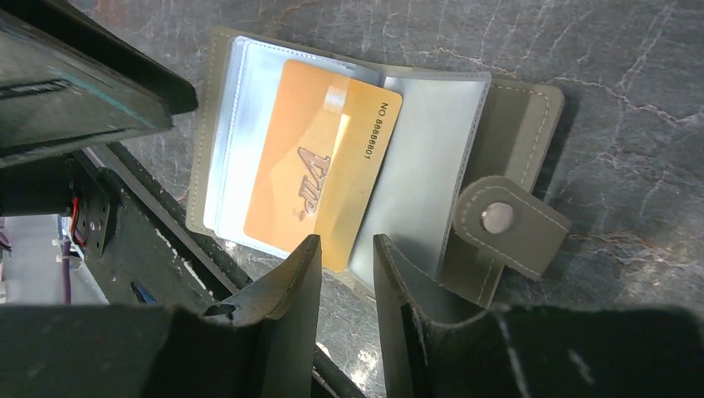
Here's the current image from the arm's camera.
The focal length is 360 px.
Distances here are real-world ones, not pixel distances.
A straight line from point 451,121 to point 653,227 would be 7 cm long.
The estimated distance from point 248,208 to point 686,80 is 17 cm.
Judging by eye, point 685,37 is 10 cm from the camera.
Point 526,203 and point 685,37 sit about 6 cm from each other.
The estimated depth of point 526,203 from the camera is 11 cm.
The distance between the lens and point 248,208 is 18 cm.
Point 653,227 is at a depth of 11 cm.
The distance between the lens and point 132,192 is 33 cm.
